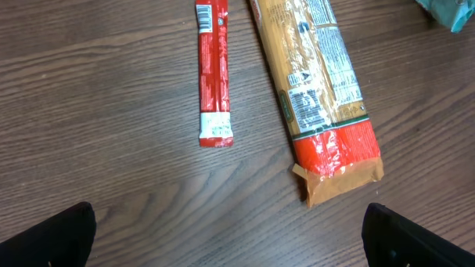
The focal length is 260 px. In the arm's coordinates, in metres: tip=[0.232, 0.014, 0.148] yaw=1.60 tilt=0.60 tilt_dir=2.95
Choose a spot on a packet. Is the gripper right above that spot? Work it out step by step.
Packet: pixel (444, 4)
Spot straight below the gripper: (200, 180)
Error right in the image ≈ 0.265 m
Error up in the image ≈ 0.195 m
Image right, in the arm's axes = (cos(yaw), sin(yaw)) = (cos(1.60), sin(1.60)) = (-0.029, 1.000)
Image up, in the arm's axes = (-sin(yaw), cos(yaw)) = (-1.000, -0.029)
Move = error right * image right + error up * image up = 0.265 * (-0.029, 1.000) + 0.195 * (-1.000, -0.029) = (-0.203, 0.259) m
Goal = tip + move = (0.232, 0.014) + (-0.203, 0.259) = (0.029, 0.273) m
Length of the move = sqrt((-0.203)^2 + 0.259^2) = 0.329 m
Lined up (within 0.02 m)? 0.329 >= 0.02, so no
